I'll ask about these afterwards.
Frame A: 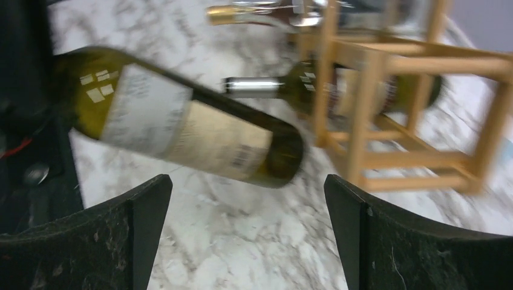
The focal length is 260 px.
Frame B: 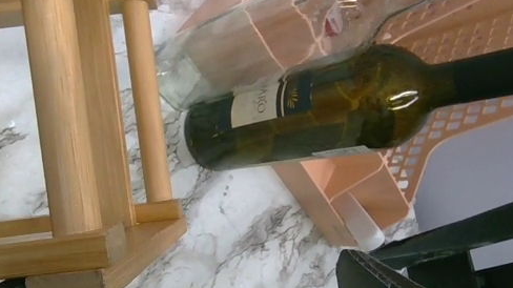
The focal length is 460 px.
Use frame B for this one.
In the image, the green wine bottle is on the right.
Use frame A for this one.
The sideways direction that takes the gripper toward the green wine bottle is left.
